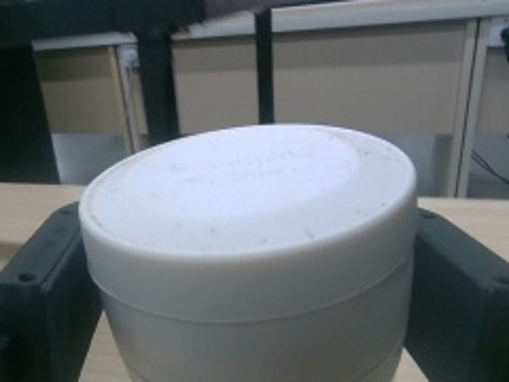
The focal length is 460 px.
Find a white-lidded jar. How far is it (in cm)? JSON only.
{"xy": [249, 262], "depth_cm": 6.1}
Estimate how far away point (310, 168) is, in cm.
8.1
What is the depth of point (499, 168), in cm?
177.2
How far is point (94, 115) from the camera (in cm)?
197.5
